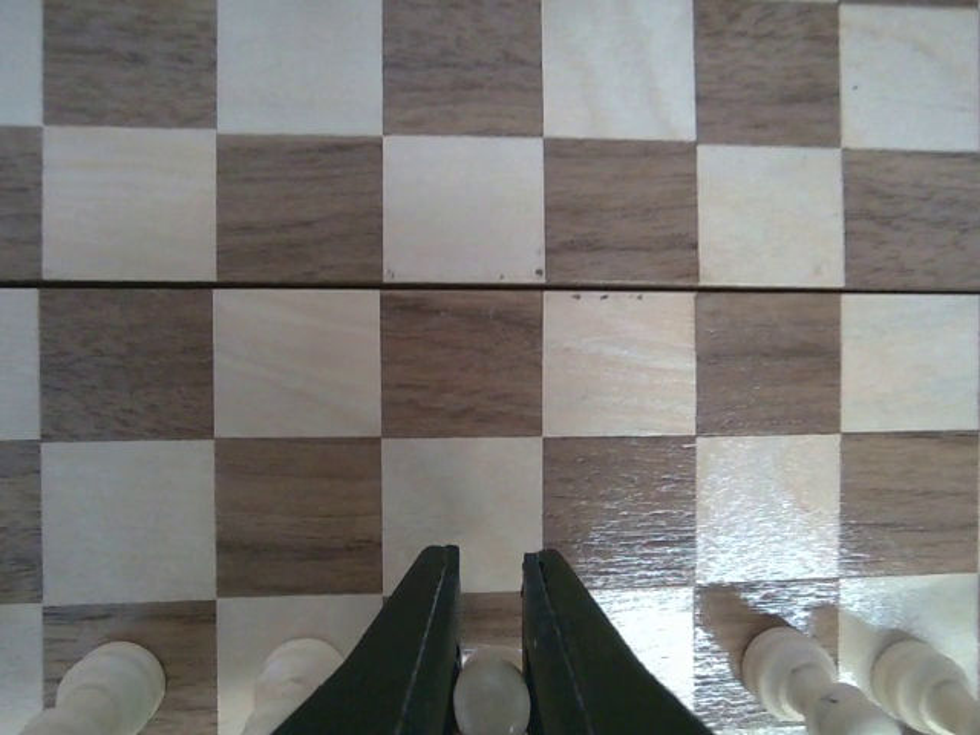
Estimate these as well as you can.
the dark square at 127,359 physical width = 30 millimetres.
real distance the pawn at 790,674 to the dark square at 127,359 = 135 millimetres.
